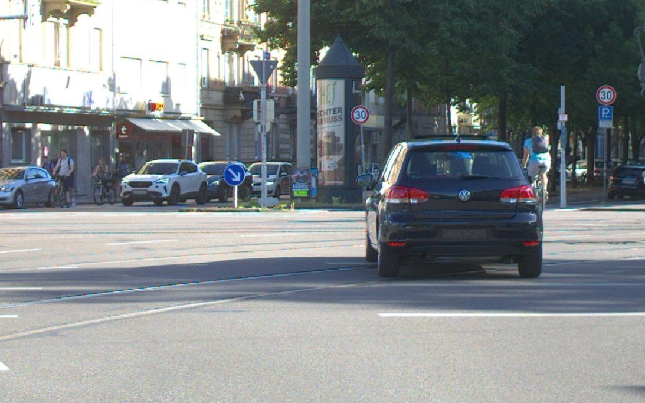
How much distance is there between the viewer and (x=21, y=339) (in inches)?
582

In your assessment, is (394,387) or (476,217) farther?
(476,217)

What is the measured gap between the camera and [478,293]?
761 inches

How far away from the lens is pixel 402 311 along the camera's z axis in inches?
683

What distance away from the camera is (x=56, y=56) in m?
79.7

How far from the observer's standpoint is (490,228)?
20306 mm

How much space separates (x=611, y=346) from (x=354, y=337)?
1910 mm

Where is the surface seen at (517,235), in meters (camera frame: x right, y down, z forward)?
(1.98, 0.34, 20.52)

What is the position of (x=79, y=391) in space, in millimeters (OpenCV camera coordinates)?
(-1411, 1099, 11775)

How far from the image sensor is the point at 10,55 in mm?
75481

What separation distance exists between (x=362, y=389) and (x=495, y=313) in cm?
549

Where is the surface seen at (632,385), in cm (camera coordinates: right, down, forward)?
(192, 113, 1254)

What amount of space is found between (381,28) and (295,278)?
49613mm

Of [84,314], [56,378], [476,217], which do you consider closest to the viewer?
[56,378]

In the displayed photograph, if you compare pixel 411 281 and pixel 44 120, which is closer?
pixel 411 281

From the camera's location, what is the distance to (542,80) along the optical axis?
79199 mm

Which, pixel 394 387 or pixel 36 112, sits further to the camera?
pixel 36 112

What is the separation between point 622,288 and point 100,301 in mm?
5292

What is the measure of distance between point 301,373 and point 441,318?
4057 millimetres

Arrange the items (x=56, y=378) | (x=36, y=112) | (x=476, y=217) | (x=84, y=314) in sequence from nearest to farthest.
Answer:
(x=56, y=378) < (x=84, y=314) < (x=476, y=217) < (x=36, y=112)

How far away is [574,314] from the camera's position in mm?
17333

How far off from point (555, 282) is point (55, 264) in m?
6.25

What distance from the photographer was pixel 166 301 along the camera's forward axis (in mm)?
18197
